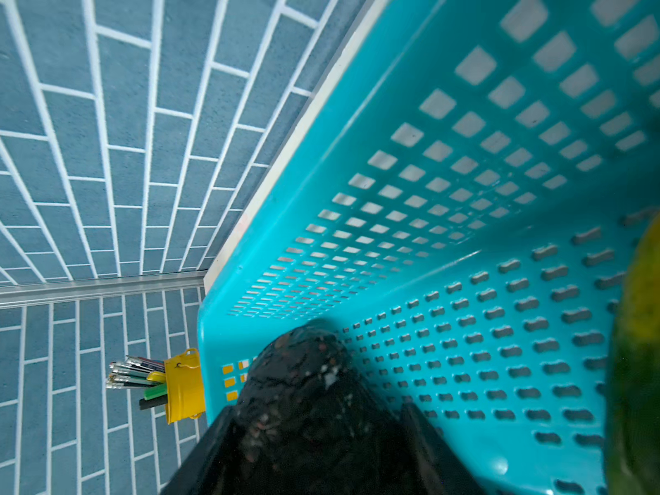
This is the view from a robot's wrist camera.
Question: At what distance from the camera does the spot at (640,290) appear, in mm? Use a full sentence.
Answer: The range from the camera to the spot at (640,290) is 78 mm.

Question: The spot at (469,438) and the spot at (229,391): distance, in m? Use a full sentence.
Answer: As the crow flies, the spot at (469,438) to the spot at (229,391) is 0.185 m.

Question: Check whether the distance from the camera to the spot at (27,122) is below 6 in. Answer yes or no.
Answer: No.

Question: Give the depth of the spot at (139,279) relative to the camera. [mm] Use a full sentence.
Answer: The z-distance from the camera to the spot at (139,279) is 637 mm.

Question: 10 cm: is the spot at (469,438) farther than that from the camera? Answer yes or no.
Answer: Yes.

